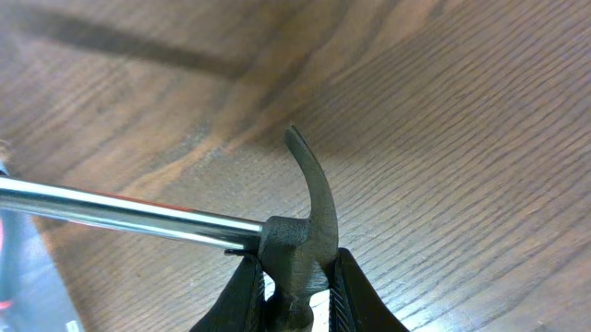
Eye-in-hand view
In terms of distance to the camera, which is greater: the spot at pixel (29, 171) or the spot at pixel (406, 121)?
spot at pixel (29, 171)
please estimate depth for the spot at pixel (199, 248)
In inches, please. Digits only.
7.4
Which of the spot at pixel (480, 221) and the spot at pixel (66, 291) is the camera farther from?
spot at pixel (66, 291)
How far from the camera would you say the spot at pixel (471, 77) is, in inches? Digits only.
6.7
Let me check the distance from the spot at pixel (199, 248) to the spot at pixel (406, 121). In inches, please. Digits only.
5.9
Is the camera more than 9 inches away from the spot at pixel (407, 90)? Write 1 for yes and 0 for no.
0
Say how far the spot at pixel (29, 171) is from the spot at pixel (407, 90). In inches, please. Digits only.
9.9
